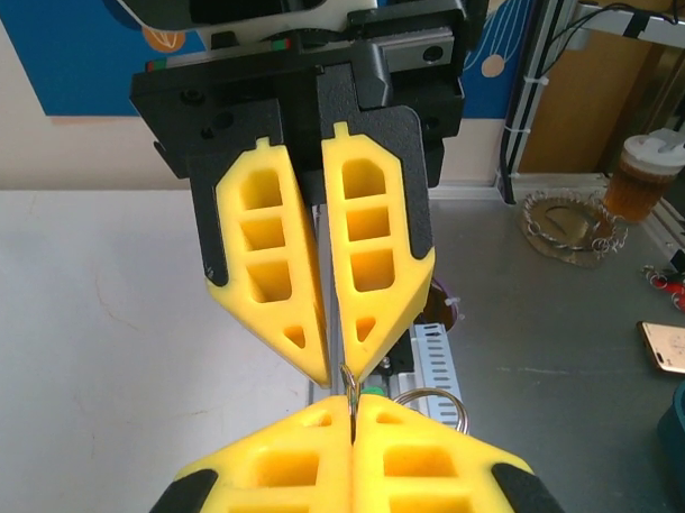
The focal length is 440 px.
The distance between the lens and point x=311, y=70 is 5 in.
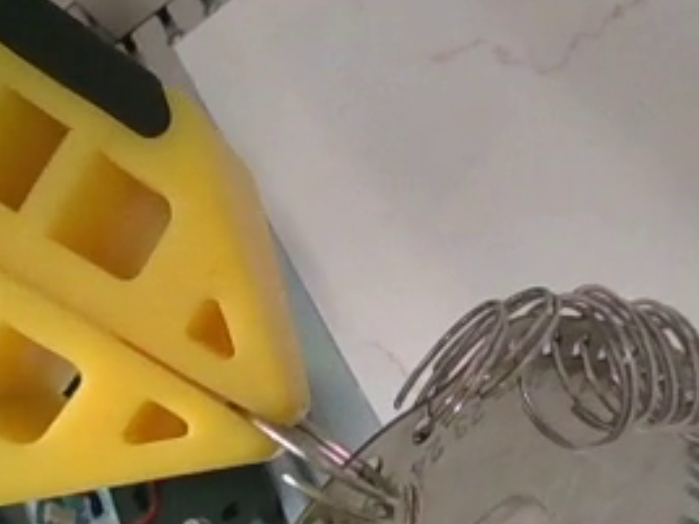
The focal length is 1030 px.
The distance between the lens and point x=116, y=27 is 28 in.
